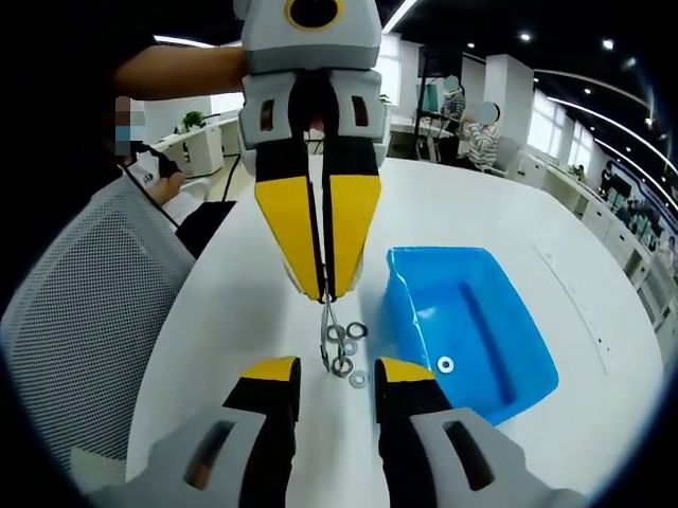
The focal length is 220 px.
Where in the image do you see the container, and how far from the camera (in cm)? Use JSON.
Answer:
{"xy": [477, 319], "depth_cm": 20.1}

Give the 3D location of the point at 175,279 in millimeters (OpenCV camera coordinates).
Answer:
(-215, 27, 233)

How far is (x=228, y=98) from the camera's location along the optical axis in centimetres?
302.7

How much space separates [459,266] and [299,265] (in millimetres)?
203

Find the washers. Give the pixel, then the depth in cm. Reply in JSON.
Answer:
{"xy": [346, 347], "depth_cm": 18.3}

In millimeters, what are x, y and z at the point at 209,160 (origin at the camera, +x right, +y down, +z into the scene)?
(-1877, -1412, 2576)

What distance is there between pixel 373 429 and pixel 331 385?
0.05 meters

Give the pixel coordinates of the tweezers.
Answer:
[326, 331]

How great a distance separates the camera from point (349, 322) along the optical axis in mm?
204

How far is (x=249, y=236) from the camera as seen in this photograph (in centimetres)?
30.4

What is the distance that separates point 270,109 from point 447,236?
31.1cm

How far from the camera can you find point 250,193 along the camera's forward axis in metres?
0.42

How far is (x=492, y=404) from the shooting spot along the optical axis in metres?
0.13

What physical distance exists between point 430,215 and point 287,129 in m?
0.34

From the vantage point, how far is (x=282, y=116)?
0.294 ft

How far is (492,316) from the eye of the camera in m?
0.19

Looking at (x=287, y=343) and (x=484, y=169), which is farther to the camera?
(x=484, y=169)

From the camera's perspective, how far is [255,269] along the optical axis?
0.25 metres

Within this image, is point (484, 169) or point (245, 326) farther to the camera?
point (484, 169)

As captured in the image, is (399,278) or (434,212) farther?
(434,212)
